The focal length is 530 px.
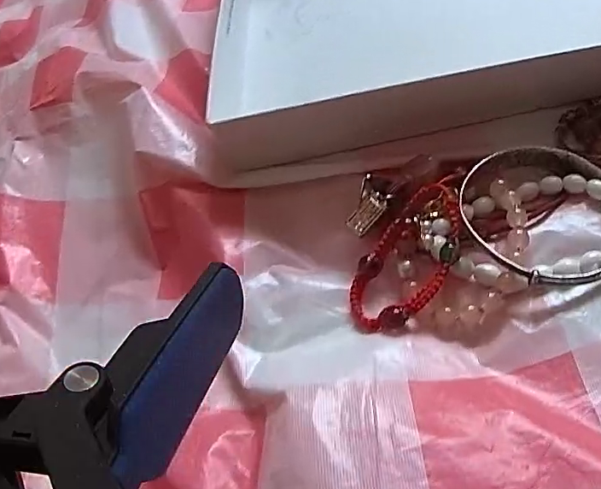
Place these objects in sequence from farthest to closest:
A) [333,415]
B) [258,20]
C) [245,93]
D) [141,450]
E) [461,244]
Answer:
[258,20] → [245,93] → [461,244] → [333,415] → [141,450]

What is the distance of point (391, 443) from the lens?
0.150 meters

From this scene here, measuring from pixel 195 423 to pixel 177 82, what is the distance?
18.4 centimetres

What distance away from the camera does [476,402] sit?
158 millimetres

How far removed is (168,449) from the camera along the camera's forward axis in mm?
94

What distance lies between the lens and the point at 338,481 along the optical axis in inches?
5.67

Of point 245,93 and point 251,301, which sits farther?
point 245,93

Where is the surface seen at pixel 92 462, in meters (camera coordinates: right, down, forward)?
(-0.032, 0.032, 0.068)

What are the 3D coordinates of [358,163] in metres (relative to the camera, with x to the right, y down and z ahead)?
(0.024, -0.034, 0.221)

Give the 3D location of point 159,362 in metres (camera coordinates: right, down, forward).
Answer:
(-0.027, 0.022, 0.095)

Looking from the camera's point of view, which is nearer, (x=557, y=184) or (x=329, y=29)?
(x=557, y=184)

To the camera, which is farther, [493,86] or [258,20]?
[258,20]

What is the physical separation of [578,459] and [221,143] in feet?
0.591

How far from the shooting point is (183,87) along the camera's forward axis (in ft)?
0.916

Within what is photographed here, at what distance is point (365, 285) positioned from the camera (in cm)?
20.1

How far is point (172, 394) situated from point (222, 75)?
0.587ft

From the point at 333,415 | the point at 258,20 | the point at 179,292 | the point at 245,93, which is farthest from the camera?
the point at 258,20

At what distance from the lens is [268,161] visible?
0.233 m

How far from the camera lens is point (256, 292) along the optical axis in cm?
20.5

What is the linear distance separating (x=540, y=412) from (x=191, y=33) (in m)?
0.276

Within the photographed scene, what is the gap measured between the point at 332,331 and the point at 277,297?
2.6cm

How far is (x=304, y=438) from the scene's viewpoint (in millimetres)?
157
